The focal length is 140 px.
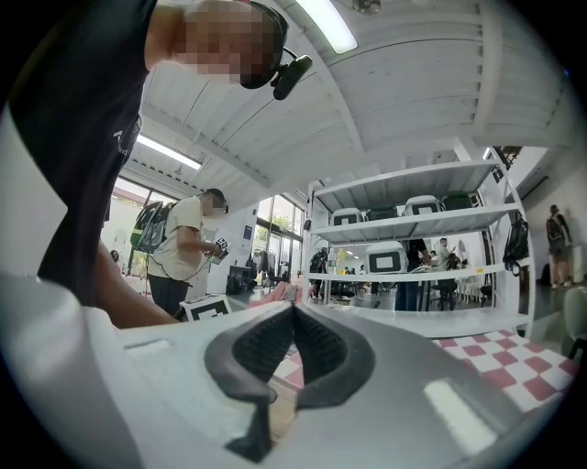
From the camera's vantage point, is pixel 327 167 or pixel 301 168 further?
pixel 301 168

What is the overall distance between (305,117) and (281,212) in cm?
473.3

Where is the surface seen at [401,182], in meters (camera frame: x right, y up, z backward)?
(1.072, 0.508, -1.149)

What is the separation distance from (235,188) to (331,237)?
124.47 inches

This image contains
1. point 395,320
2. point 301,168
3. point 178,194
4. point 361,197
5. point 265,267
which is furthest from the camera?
point 265,267

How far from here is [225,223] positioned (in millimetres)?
4331

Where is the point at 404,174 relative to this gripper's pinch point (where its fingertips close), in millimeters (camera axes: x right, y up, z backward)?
(1016, 596, -922)

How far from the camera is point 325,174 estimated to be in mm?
2357

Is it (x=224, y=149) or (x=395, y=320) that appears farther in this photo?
(x=224, y=149)

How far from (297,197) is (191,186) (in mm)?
4283

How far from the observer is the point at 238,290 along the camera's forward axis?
417.7cm

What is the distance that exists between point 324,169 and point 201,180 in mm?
3225

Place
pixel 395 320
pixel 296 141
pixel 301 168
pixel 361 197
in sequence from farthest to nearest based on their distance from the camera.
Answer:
1. pixel 301 168
2. pixel 296 141
3. pixel 361 197
4. pixel 395 320

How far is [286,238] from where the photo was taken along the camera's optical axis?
6.406 metres

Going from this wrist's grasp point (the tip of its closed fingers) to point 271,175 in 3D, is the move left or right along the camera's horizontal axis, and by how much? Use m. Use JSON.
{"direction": "left", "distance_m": 0.536}

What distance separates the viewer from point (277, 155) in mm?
2425

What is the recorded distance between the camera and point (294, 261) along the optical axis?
6.555 meters

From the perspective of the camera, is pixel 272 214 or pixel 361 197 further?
pixel 272 214

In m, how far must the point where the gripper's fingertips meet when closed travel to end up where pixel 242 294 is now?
4.620

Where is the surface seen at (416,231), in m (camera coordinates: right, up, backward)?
(1.255, 0.019, -1.154)

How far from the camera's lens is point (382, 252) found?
3.280ft

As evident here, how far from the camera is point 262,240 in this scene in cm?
566.1

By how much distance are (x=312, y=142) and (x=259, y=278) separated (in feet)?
16.666

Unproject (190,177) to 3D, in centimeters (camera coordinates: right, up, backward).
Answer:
(-279.2, 150.0, -305.1)

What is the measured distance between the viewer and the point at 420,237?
4.279 feet

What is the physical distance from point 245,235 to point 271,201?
2039mm

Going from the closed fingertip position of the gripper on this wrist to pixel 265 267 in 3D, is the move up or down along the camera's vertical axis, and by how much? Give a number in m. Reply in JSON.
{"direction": "down", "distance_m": 1.313}
